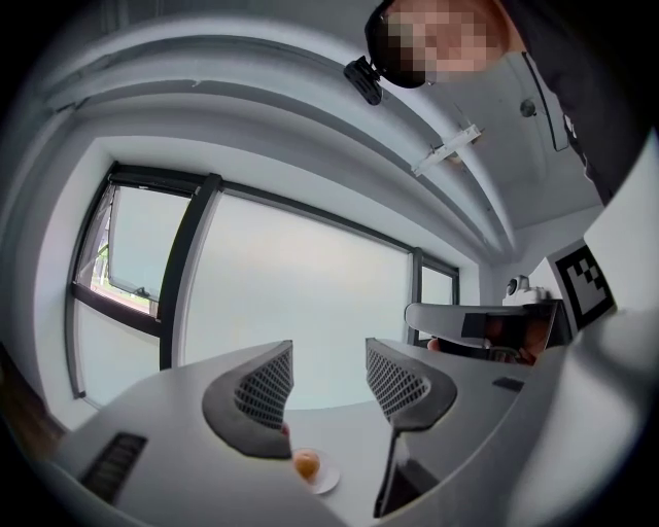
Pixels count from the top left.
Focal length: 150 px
What's the as-the-crow-flies distance from the surface at <300, 257> to the surface at <389, 266>?
Answer:
About 762 millimeters, straight-line.
I'd like the distance from the camera to the surface at <395, 241>.
Answer:
It's about 1240 millimeters away.
Tell me how far it is between the surface at <395, 241> and the surface at <198, 206>.
Answer:
My estimate is 1388 millimeters.
Which of these two is further from the camera: the surface at <344, 127>, the surface at <458, 185>?
Answer:
That's the surface at <458, 185>.
